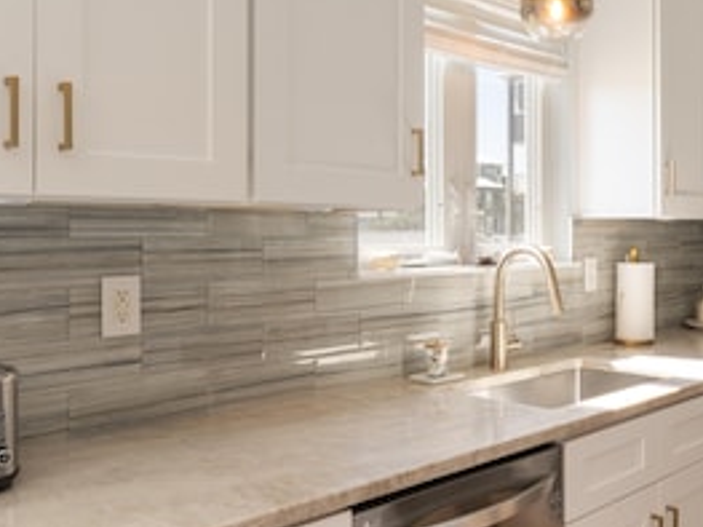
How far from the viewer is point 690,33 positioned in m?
2.85

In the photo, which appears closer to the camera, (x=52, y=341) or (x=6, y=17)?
(x=6, y=17)

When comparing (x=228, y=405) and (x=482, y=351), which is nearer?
(x=228, y=405)

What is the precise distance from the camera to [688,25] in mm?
2840

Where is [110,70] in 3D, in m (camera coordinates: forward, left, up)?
(1.48, 0.38, 0.32)

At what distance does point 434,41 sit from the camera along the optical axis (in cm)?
241

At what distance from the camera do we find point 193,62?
5.17 feet

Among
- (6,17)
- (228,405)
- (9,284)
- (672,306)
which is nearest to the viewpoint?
(6,17)

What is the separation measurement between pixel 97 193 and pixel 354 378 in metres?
0.99

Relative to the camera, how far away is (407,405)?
2030mm

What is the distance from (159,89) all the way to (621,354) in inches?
71.8

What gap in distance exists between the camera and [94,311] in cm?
183

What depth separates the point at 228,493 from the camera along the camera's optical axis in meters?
1.41

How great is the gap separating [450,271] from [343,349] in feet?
1.42

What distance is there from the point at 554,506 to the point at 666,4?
1.77 meters

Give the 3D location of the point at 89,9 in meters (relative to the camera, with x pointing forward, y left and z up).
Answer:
(1.44, 0.40, 0.41)

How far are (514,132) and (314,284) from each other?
3.43 ft

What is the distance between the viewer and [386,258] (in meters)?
2.39

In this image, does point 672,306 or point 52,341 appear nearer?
point 52,341

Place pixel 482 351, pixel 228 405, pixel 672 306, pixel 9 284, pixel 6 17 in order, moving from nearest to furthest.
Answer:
pixel 6 17
pixel 9 284
pixel 228 405
pixel 482 351
pixel 672 306

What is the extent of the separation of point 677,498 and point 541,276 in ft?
2.83

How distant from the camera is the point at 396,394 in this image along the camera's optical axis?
214 cm

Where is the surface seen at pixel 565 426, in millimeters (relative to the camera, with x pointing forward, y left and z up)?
(1821, -462, -348)
